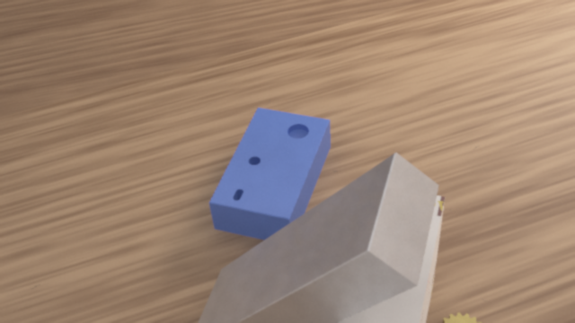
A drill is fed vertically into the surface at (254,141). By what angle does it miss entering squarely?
0 deg
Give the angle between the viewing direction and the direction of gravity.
44 deg
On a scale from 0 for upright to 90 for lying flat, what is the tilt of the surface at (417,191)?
51 deg
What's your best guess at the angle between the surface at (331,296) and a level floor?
90 deg
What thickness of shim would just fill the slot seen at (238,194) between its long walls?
0.4 centimetres
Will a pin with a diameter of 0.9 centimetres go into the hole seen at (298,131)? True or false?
True
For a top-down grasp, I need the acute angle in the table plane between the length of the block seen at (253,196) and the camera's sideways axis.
72 deg
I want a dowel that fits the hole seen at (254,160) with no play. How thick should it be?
0.7 centimetres
